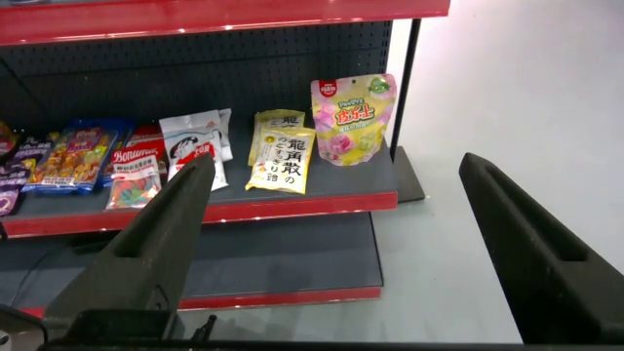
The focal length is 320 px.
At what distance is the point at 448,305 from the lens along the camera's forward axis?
1.055m

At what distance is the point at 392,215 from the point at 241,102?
28.61 inches

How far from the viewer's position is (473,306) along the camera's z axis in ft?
3.461

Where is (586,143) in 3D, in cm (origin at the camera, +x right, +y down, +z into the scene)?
(127.2, -15.3, 150.8)

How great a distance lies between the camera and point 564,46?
6.291ft

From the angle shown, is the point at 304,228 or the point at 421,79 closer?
the point at 304,228

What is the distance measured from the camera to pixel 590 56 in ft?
6.178

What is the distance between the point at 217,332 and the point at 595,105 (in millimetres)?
2051

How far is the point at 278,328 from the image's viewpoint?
3.303ft

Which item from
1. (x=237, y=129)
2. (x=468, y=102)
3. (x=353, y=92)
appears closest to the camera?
(x=353, y=92)

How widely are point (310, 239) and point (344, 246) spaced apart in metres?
0.118

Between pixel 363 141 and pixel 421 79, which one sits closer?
pixel 363 141

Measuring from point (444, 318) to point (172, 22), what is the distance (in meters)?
1.085

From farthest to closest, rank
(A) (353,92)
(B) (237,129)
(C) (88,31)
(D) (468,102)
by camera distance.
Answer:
(D) (468,102)
(B) (237,129)
(A) (353,92)
(C) (88,31)

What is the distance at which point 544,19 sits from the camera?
6.750 feet

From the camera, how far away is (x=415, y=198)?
129.8 centimetres

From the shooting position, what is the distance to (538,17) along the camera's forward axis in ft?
6.791

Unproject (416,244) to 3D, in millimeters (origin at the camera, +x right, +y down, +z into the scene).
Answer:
(378, 251, 1186)

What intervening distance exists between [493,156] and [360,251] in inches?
32.41

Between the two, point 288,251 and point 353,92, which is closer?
point 353,92

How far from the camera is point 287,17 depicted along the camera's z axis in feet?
1.244

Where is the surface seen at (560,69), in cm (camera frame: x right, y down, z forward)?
(138.0, -60.0, 180.8)

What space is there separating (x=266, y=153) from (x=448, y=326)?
0.797 metres
